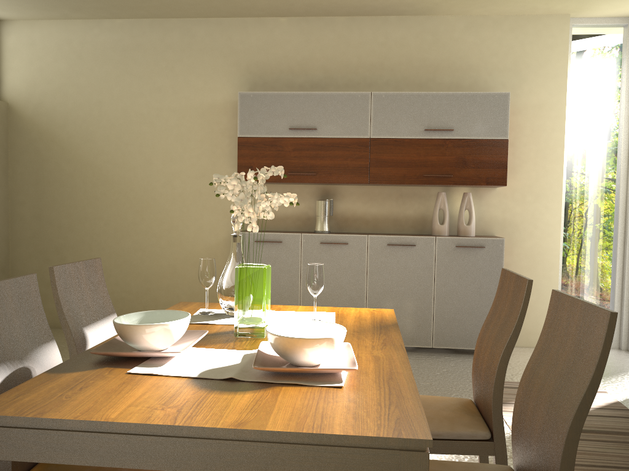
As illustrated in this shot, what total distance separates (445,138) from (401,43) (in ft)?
3.39

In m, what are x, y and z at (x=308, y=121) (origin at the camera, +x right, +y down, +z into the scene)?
(-0.05, -0.99, 4.71)

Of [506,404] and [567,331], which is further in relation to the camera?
[506,404]

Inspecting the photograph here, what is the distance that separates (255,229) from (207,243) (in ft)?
11.2

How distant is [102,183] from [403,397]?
4621 mm

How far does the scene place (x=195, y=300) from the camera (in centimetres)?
524

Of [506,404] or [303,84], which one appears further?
[303,84]

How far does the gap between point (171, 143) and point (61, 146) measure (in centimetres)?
110

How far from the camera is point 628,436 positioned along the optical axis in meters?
3.03

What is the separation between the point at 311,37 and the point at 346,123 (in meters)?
0.97

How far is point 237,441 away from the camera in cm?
113

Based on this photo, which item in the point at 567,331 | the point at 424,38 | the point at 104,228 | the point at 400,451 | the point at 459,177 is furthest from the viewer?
the point at 104,228

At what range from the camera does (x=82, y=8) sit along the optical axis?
4.91 m

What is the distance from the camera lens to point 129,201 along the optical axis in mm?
5246

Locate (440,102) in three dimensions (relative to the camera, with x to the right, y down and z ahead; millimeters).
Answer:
(1067, -1124, 4605)

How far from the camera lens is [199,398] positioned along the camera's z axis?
129 cm

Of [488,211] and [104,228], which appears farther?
[104,228]

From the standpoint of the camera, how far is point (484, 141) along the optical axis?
15.1ft

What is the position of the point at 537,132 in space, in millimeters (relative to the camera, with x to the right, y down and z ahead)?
(1995, -922, 4880)

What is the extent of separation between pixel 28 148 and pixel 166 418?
4.97 meters

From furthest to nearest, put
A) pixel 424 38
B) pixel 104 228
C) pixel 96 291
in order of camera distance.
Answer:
pixel 104 228
pixel 424 38
pixel 96 291

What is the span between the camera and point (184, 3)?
4.73 metres

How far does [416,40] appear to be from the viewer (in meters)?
4.93
